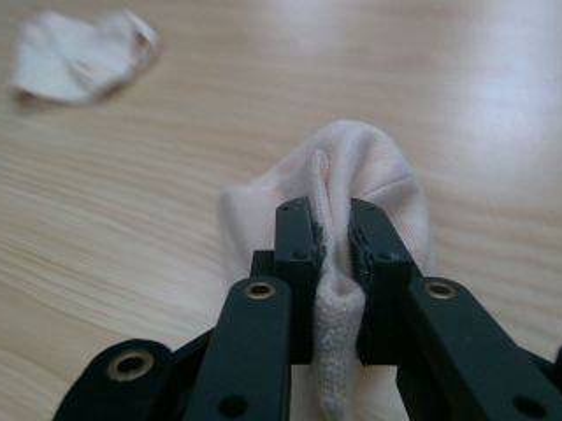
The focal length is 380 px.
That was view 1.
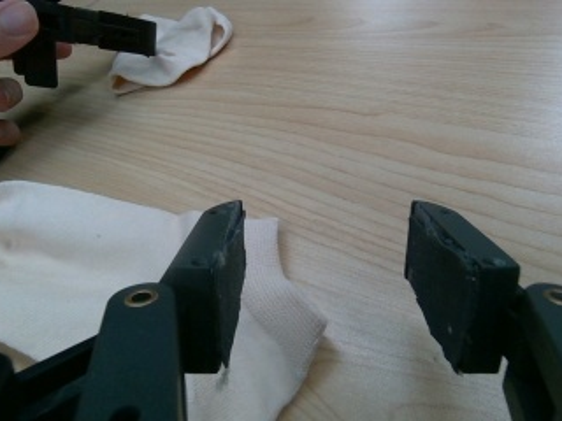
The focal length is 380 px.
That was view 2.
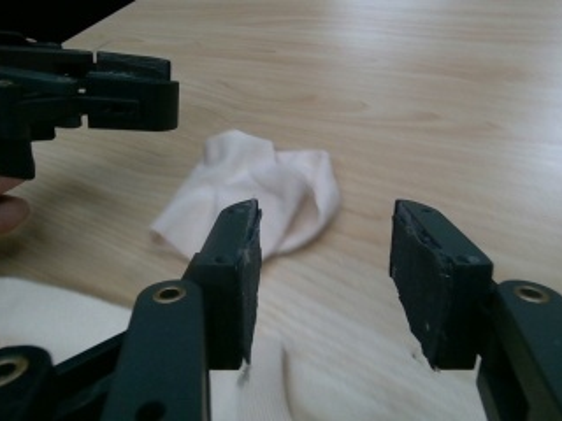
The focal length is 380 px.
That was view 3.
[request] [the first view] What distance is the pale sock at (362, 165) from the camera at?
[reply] I'd estimate 128 mm.
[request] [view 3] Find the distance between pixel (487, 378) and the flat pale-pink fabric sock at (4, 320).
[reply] It's about 206 mm.
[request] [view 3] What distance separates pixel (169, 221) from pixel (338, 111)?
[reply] roughly 139 mm
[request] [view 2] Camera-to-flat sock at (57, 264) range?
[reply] The flat sock at (57, 264) sits about 179 mm away.
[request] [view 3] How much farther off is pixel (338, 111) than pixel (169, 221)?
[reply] Just about 51 mm.
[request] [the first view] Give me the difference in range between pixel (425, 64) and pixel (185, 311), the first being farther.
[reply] That's about 80 mm.
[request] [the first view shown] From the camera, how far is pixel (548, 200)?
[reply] I'd say 157 mm.
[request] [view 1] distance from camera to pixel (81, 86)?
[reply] Around 245 mm.
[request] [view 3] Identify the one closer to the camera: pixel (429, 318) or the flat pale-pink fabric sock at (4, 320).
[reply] pixel (429, 318)
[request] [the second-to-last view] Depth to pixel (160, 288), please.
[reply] Roughly 70 mm from the viewpoint.
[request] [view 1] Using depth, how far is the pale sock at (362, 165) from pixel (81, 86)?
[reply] My estimate is 204 mm.
